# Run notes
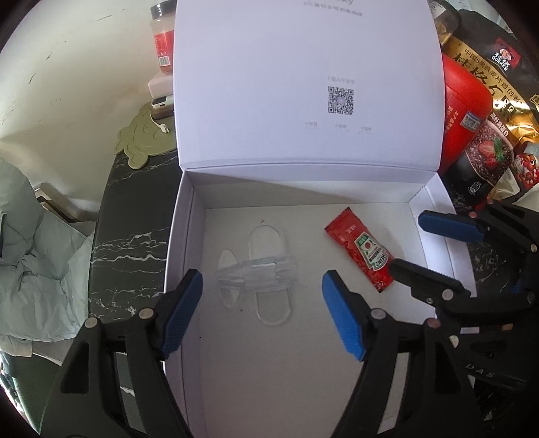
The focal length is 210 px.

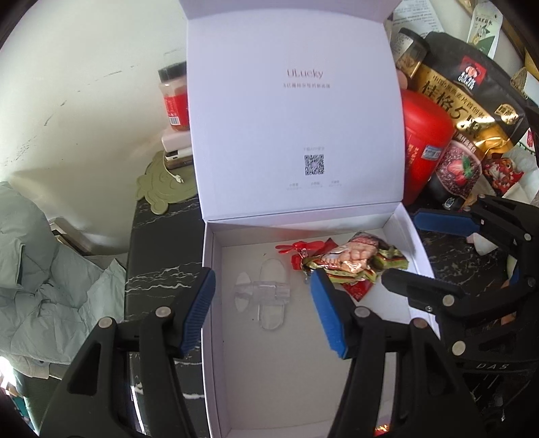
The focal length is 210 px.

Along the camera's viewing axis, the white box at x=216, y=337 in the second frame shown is 16.6 centimeters out.
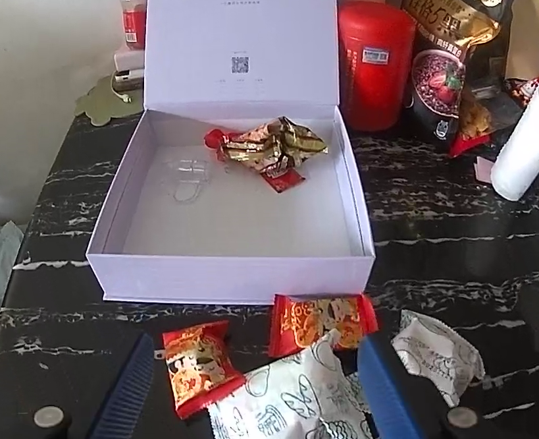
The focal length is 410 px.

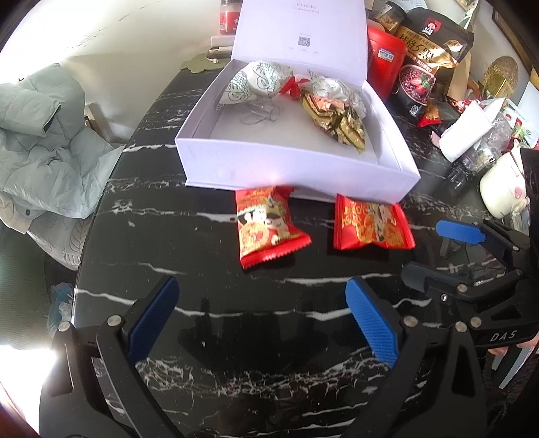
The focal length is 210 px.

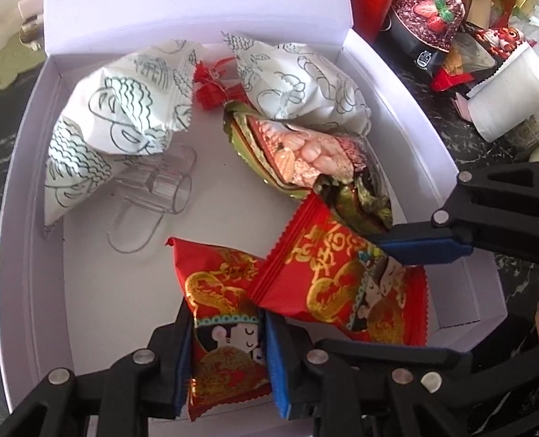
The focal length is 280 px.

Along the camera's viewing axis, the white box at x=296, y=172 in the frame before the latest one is 16.8 centimeters out.
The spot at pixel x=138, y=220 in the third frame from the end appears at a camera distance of 38.8 centimeters.
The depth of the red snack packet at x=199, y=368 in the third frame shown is 25.7 centimeters.
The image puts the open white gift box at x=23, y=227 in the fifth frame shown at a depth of 9.3 centimeters.
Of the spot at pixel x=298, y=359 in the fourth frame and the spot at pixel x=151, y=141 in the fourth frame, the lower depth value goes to the spot at pixel x=298, y=359 in the fourth frame.
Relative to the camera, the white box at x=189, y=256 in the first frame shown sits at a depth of 13.4 centimeters.
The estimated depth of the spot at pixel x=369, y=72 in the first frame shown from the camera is 10.4 centimeters.
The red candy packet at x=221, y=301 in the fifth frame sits 9.8 centimeters from the camera.
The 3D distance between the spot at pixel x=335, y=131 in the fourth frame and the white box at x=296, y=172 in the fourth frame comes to 10.5 centimeters.
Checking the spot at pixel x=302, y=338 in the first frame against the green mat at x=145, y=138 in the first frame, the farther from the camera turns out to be the green mat at x=145, y=138 in the first frame.
